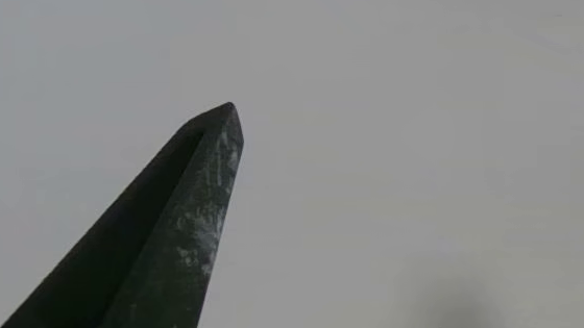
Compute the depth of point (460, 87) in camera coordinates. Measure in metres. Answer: 0.264 metres
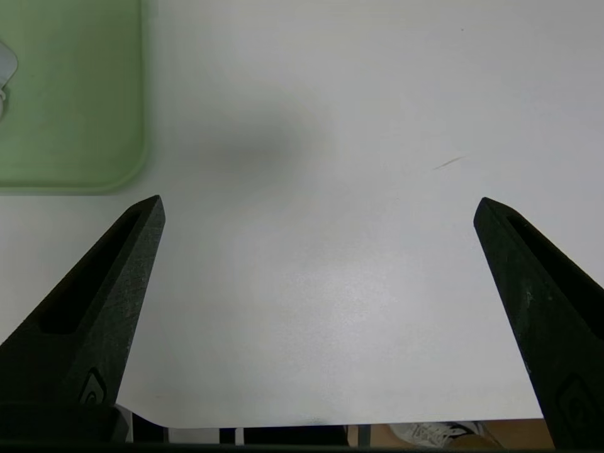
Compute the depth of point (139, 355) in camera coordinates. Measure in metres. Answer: 0.275 metres
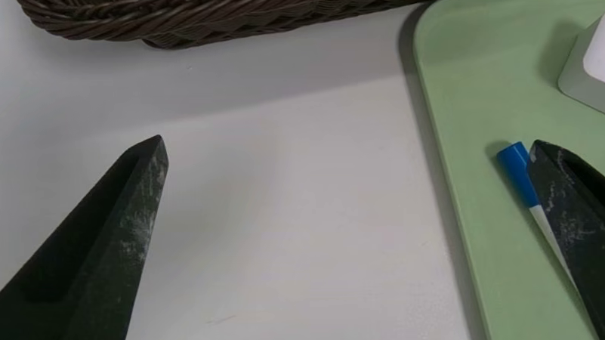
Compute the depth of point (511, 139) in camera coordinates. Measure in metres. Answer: 0.306 metres
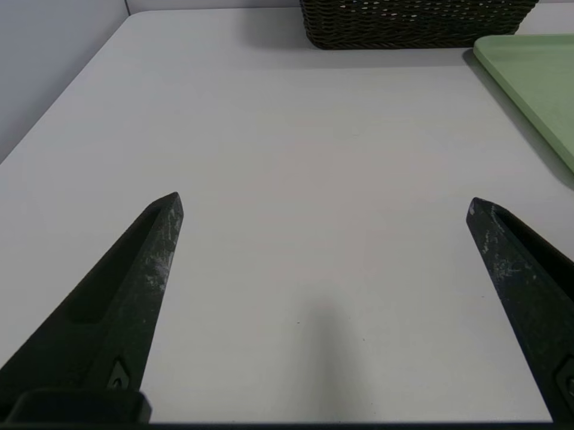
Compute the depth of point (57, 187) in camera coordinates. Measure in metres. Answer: 0.278 metres
